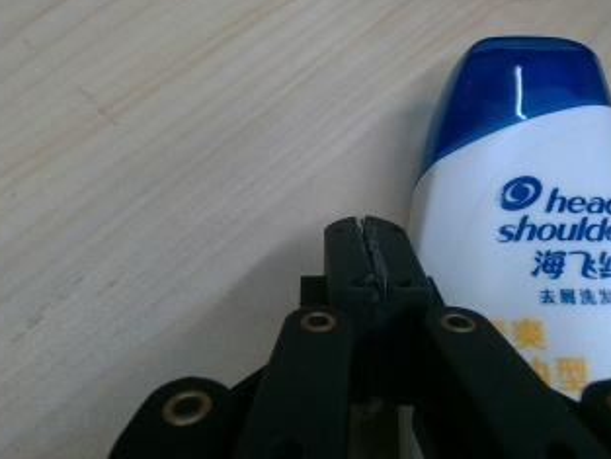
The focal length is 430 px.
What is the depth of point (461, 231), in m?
0.110
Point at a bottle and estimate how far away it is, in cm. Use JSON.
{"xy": [531, 235], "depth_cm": 10.3}
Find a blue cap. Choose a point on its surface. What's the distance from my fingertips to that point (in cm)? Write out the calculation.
Where the fingertips would meet: at (360, 252), depth ~ 11.4 cm
Blue cap: at (524, 77), depth ~ 11.3 cm
Ahead = object depth - fingertip depth = 11.3 - 11.4 = -0.1 cm
Right of the fingertips ~ 4.4 cm
Down from the fingertips ~ -4.7 cm
Total distance = sqrt(ahead**2 + right**2 + down**2) = sqrt((-0.1)**2 + 4.4**2 + (-4.7)**2) = 6.4 cm
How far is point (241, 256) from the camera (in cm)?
11.8
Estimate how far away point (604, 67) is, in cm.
15.3
